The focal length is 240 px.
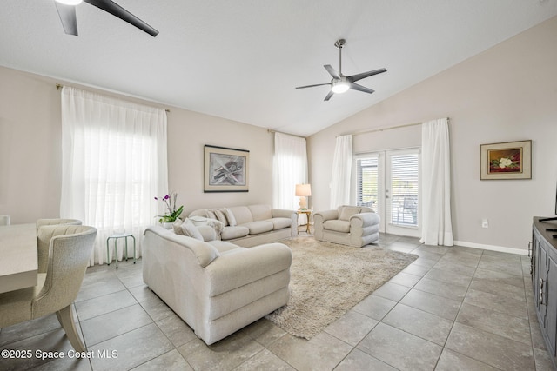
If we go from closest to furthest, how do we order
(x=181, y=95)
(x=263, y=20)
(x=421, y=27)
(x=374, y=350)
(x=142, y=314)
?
(x=374, y=350) → (x=142, y=314) → (x=263, y=20) → (x=421, y=27) → (x=181, y=95)

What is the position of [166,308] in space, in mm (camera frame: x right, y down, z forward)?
(-1155, 1268, 2434)

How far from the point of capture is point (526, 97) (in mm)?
4145

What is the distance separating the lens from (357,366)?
1656mm

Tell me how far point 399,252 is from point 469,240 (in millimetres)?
1669

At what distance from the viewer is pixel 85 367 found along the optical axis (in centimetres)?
164

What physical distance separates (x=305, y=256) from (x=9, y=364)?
340 centimetres

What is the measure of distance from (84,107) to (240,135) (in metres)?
2.94

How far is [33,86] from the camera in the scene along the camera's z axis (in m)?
3.25

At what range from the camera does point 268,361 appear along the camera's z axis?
1683mm

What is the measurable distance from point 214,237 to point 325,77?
11.3 feet

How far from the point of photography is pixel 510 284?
298cm

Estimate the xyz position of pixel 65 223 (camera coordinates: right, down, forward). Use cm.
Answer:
(-237, 43, 263)

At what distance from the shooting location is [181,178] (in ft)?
15.3

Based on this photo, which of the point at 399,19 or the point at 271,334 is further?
the point at 399,19

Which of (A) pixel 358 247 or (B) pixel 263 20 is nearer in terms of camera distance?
(B) pixel 263 20

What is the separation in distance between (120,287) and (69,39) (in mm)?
3000

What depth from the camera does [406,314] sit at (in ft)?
7.64

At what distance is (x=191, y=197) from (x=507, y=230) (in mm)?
6035

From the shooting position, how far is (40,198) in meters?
3.29

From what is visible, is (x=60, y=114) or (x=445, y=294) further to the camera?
(x=60, y=114)

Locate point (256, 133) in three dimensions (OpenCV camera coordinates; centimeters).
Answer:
(-57, -135, 607)

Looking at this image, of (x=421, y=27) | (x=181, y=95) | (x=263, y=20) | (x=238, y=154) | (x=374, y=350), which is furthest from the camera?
(x=238, y=154)
